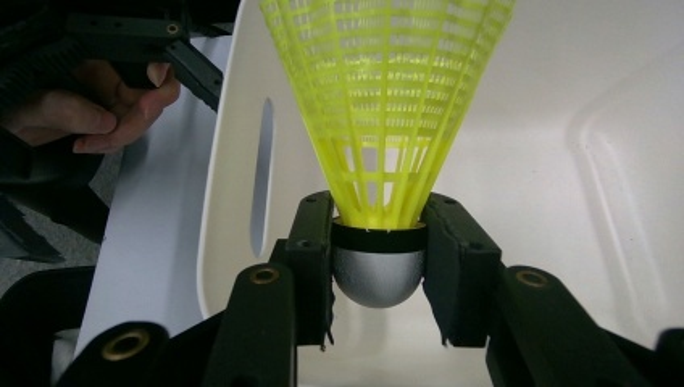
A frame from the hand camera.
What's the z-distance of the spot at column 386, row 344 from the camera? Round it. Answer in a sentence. Looking through the camera, the spot at column 386, row 344 is about 0.23 m away.
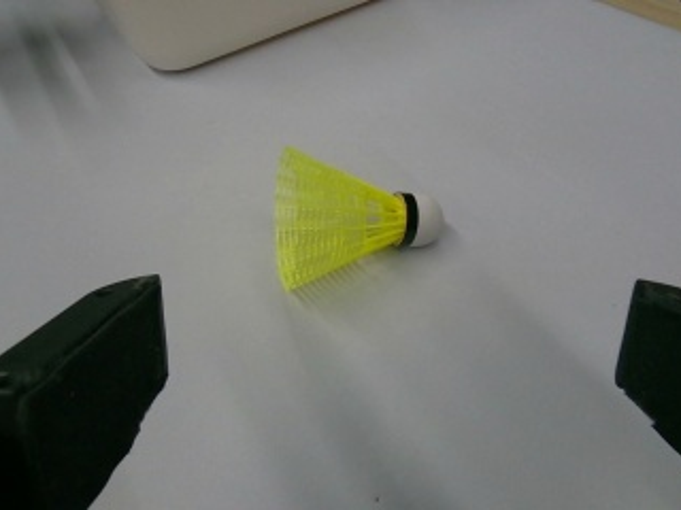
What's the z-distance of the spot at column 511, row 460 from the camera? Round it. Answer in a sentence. Looking through the camera, the spot at column 511, row 460 is about 0.17 m away.
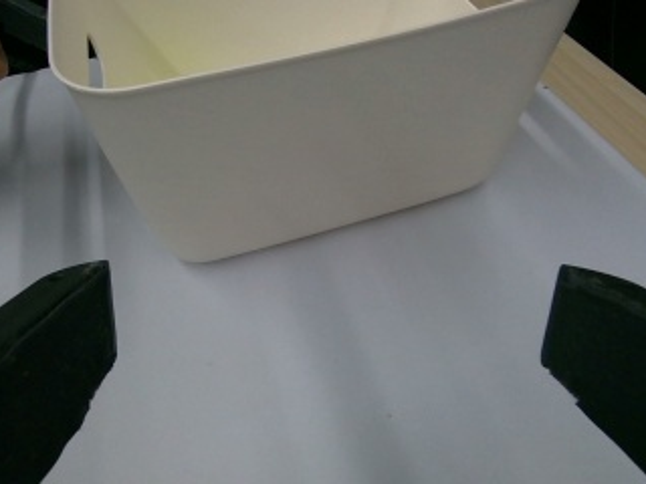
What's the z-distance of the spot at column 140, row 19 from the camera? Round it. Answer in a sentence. Looking through the camera, the spot at column 140, row 19 is about 0.30 m away.
